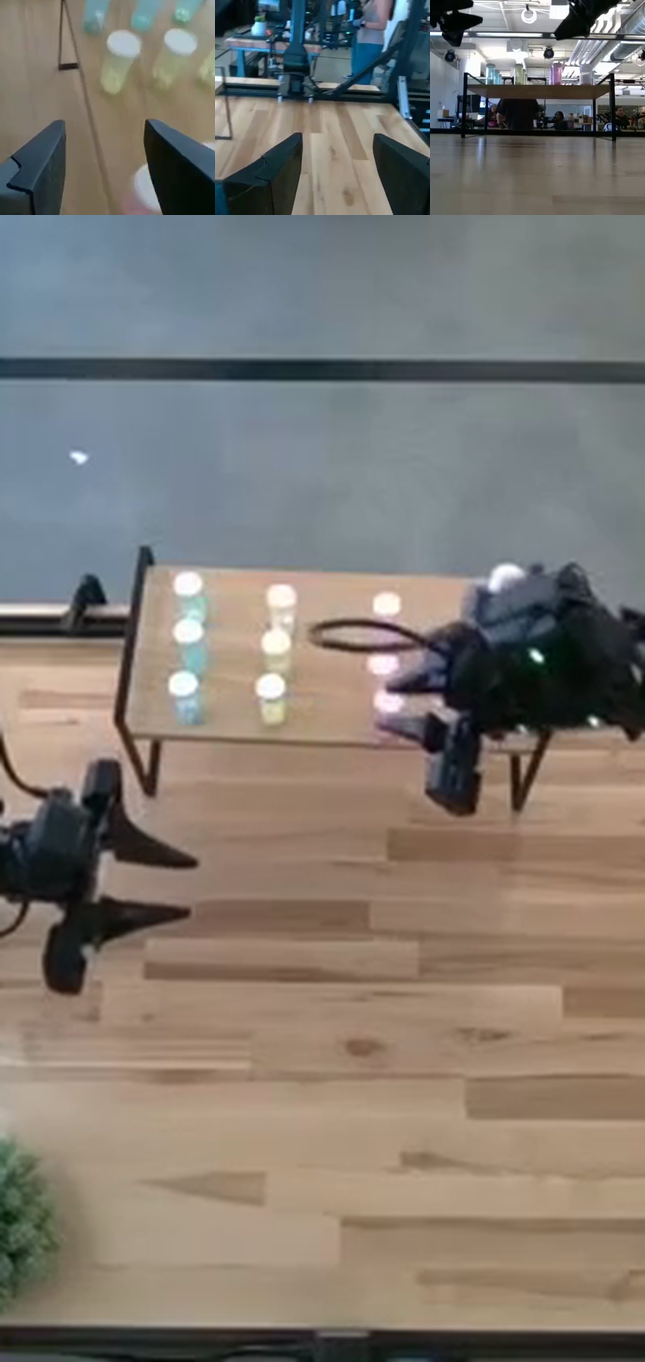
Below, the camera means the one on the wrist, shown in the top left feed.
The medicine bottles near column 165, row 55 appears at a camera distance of 9.4 inches.
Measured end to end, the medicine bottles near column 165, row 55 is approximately 2.1 inches.
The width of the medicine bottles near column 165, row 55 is 0.9 inches.
